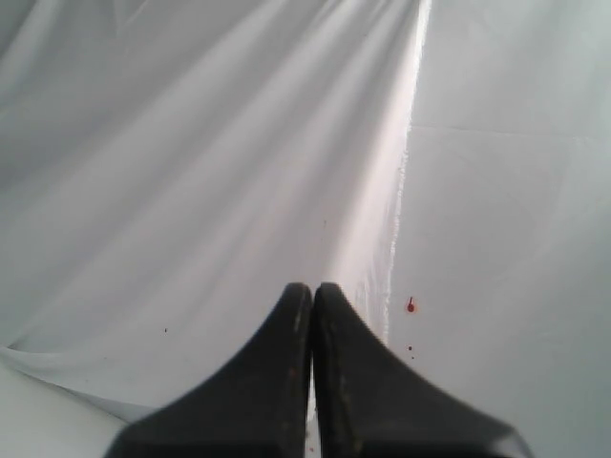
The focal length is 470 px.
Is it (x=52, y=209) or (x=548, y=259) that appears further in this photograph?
(x=52, y=209)

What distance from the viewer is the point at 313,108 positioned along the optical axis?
2.344 feet

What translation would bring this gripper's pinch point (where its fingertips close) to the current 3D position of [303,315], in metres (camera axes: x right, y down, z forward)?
(-0.002, -0.012, -0.021)

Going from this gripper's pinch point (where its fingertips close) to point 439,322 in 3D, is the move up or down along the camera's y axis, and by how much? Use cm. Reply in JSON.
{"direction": "down", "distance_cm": 12.5}

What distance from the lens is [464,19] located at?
0.643 m

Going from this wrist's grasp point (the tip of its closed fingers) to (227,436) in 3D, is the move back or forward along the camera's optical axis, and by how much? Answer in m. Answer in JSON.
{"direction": "back", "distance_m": 0.067}

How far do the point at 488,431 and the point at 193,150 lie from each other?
79.7cm

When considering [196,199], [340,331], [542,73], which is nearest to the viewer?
[340,331]

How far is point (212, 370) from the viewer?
79.9 cm

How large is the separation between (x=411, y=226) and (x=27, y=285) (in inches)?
29.98

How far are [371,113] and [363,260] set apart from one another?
215 millimetres

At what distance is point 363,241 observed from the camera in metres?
0.691

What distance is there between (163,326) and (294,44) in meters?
0.531

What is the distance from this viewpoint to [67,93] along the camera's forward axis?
2.945 feet

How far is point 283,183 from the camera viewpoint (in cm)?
74.0

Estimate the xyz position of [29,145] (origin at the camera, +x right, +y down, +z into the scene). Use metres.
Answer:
(-0.539, -0.127, 0.929)

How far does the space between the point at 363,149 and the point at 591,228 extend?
308 millimetres

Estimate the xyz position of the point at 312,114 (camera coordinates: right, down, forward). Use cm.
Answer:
(1.2, -14.5, 71.4)

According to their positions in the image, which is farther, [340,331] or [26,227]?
[26,227]

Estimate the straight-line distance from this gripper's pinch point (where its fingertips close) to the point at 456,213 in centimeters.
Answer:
57.4

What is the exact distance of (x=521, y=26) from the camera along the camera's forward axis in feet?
2.029

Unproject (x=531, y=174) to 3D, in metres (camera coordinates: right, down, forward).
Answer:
(0.297, -0.048, 0.622)

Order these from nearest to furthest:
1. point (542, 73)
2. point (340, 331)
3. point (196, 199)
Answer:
point (340, 331), point (542, 73), point (196, 199)

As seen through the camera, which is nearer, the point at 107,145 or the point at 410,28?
the point at 410,28

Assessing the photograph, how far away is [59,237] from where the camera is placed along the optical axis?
0.912 m

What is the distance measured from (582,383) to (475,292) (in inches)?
6.60

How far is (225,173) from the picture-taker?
0.785 meters
